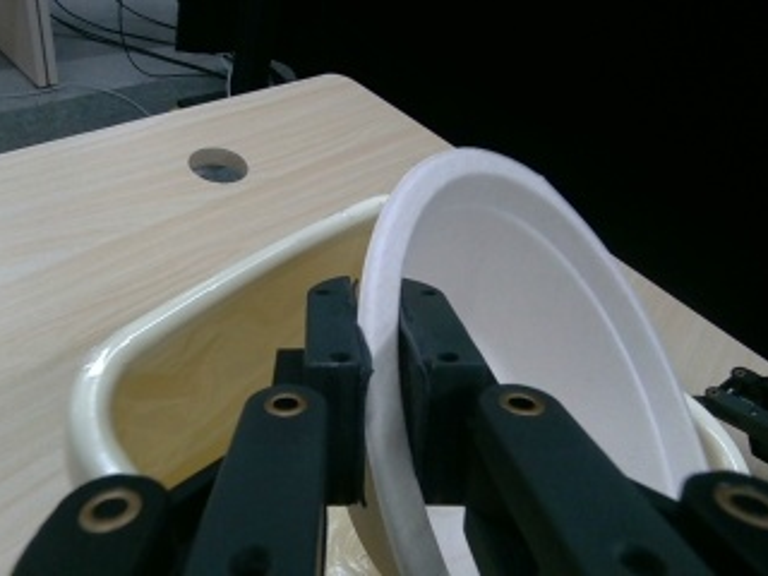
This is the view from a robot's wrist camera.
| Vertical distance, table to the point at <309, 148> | 0.000 metres |
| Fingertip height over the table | 0.180 metres |
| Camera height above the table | 0.263 metres |
